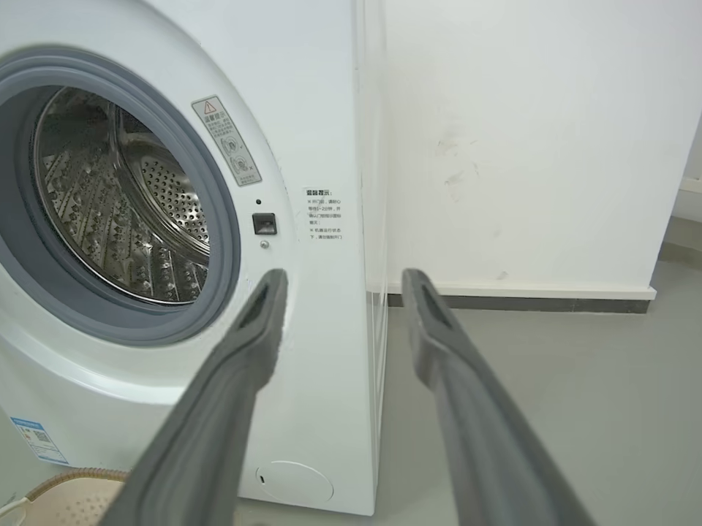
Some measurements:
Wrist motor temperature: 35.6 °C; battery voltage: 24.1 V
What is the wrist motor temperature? 35.6 °C
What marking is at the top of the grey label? A red warning triangle
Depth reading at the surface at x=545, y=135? Seen from the camera, the surface at x=545, y=135 lies at a depth of 81.4 cm.
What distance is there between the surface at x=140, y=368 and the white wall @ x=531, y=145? Between the surface at x=140, y=368 and the white wall @ x=531, y=145, the distance is 88.5 cm.
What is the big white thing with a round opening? A front-loading washing machine
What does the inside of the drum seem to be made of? It seems to be made of shiny metal, likely stainless steel.
